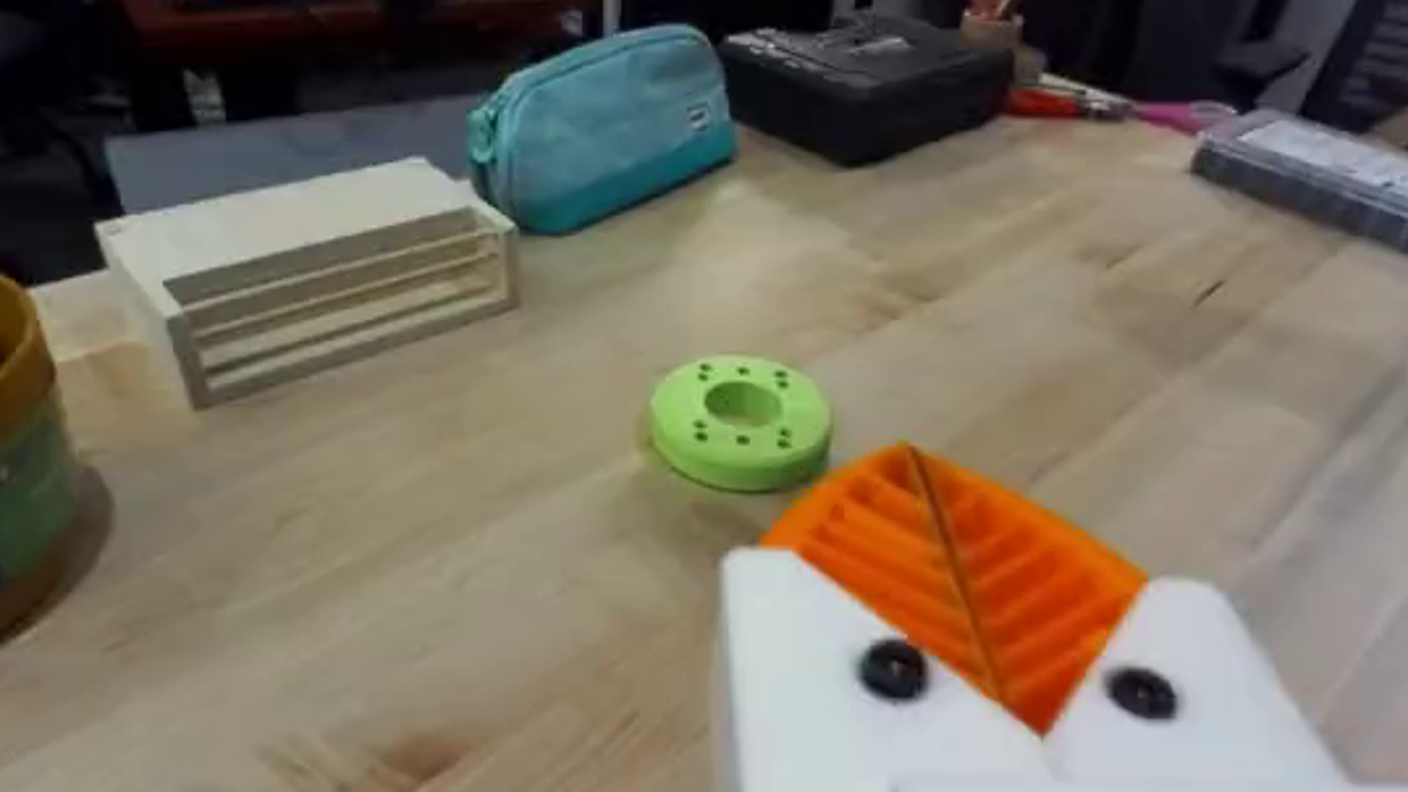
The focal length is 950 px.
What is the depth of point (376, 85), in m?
1.582
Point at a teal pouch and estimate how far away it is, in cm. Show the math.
Pixel: (601, 124)
Edge pixels: (568, 53), (631, 203)
Apparent span = sqrt((631 - 568)^2 + (203 - 53)^2) = 163 px
True span ≈ 10.4 cm
Distance from the camera = focal length * true span / apparent span = 950 * 10.4 / 163 = 60.6 cm
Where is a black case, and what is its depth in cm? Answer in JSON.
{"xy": [863, 90], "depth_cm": 72.9}
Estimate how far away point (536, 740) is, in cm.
32.9
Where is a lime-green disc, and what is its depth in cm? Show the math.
Pixel: (743, 413)
Edge pixels: (651, 423), (829, 423)
Apparent span = 829 - 651 = 178 px
True span ≈ 8.5 cm
Distance from the camera = focal length * true span / apparent span = 950 * 8.5 / 178 = 45.4 cm
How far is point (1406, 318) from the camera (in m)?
0.628
